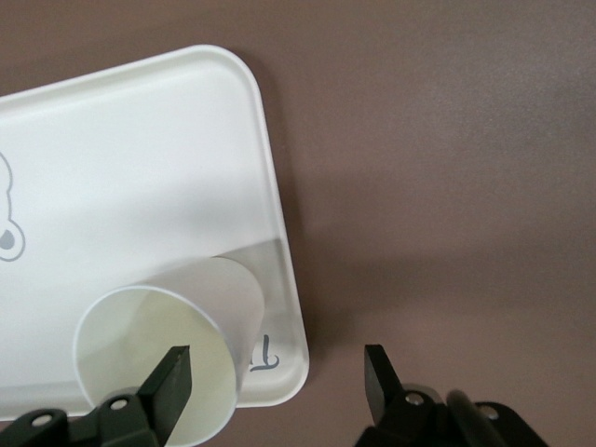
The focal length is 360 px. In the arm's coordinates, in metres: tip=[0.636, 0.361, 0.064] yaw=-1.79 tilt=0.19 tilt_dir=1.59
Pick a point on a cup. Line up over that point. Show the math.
Cup: pixel (203, 304)
Spot straight below the gripper: (299, 306)
Gap right in the image ≈ -0.028 m
Gap up in the image ≈ 0.028 m
Image right, in the arm's axes = (cos(yaw), sin(yaw)) = (cos(-1.79), sin(-1.79)) = (-0.217, -0.976)
Image up, in the arm's axes = (-sin(yaw), cos(yaw)) = (0.976, -0.217)
Move = gap right · image right + gap up · image up = -0.028 · (-0.217, -0.976) + 0.028 · (0.976, -0.217) = (0.033, 0.021) m
Goal = tip + move = (0.636, 0.361) + (0.033, 0.021) = (0.669, 0.382) m
Length of the move = √(0.033² + 0.021²) = 0.039 m
Lined up before the move (within 0.02 m)? 0.039 ≥ 0.02, so no
